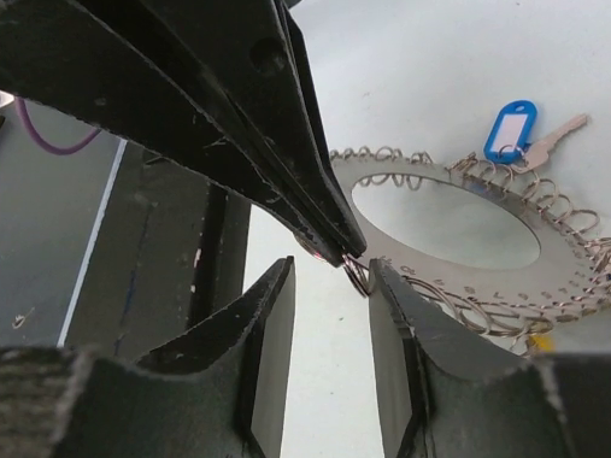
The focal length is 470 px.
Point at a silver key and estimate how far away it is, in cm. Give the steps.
Position in the image: (536, 157)
Edge pixels: (519, 171), (580, 114)
Span in pixels = sqrt((580 - 519)**2 + (171 - 114)**2) = 83 px
Physical span ~ 4.9 cm
Distance = focal length * physical span / span in pixels = 470 * 4.9 / 83 = 27.7 cm
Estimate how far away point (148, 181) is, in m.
0.42
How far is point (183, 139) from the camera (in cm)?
10.5
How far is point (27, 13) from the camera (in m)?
0.07
